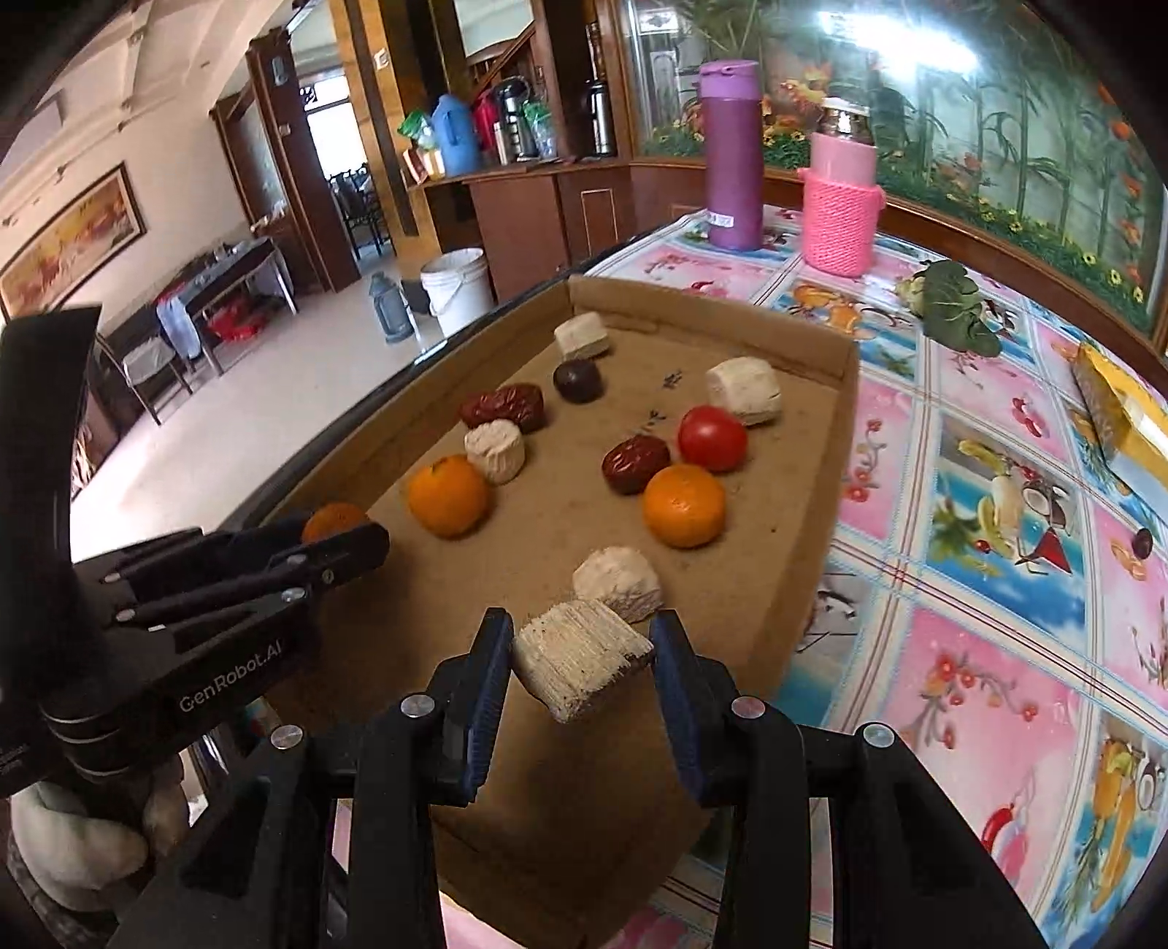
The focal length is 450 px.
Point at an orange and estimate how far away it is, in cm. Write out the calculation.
Position in the image: (683, 502)
Opposite edges: (683, 464), (683, 548)
Size in pixels = 548 - 464 = 84 px
True size: about 3.2 cm
Distance = focal length * true size / size in pixels = 450 * 3.2 / 84 = 17.1 cm
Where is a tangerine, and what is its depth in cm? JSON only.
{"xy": [334, 518], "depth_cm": 17.1}
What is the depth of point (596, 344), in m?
0.266
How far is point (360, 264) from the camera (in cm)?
327.9
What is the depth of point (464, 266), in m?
1.621
